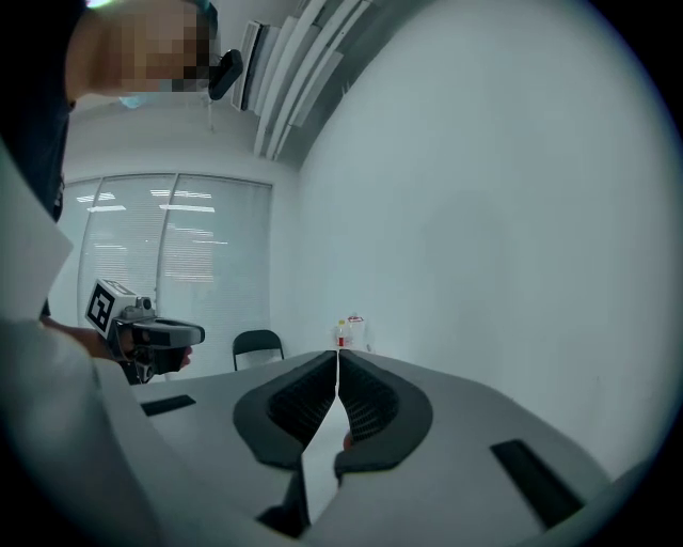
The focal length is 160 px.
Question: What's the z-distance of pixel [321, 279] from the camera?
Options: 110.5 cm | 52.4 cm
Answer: 110.5 cm

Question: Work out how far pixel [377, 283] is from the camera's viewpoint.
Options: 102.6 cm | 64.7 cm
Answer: 64.7 cm

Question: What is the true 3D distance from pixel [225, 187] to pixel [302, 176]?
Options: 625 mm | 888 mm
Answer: 888 mm

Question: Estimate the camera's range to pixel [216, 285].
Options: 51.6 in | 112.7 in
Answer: 51.6 in

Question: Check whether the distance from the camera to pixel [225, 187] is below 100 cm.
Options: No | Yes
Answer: No

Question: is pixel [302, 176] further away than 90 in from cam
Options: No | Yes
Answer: No

